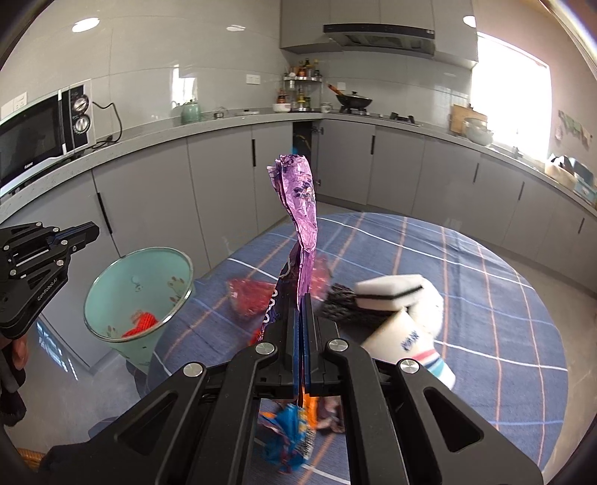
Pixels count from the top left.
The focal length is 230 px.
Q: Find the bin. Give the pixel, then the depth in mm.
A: <131, 284>, 388mm
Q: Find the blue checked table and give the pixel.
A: <485, 299>
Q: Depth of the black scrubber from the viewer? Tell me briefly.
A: The black scrubber lies at roughly 251mm from the camera.
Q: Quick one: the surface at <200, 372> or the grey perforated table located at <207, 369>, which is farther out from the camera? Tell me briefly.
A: I don't see a grey perforated table.
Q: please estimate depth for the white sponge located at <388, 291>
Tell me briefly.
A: Measured from the camera, the white sponge located at <388, 291> is 201mm away.
